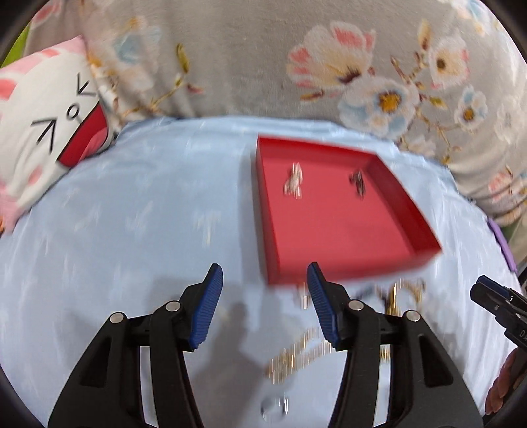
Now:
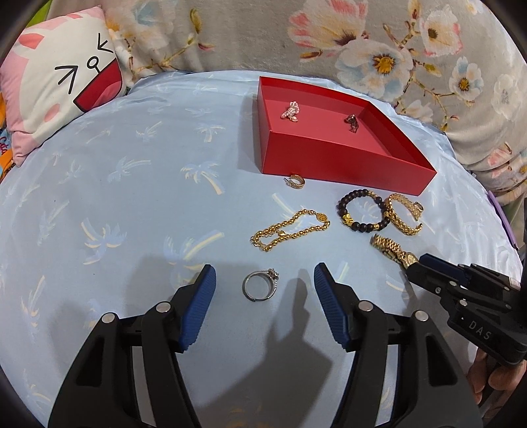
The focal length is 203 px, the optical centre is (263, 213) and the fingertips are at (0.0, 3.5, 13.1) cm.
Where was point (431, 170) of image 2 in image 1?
[437, 250]
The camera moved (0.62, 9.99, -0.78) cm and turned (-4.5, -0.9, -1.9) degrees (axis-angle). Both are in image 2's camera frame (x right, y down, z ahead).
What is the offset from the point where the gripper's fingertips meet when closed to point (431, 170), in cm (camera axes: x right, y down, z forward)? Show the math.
Same point in image 1: (437, 250)
Lens distortion: too large to triangulate
Depth ≈ 19.6 cm
Right of the camera ≈ 22.3 cm
Down from the camera ≈ -5.7 cm
Offset = (right, down, depth) − fingertips = (22.3, -5.7, 19.6) − (0.0, 3.5, 13.1) = (22.3, -9.2, 6.5) cm
Between the fingers? no
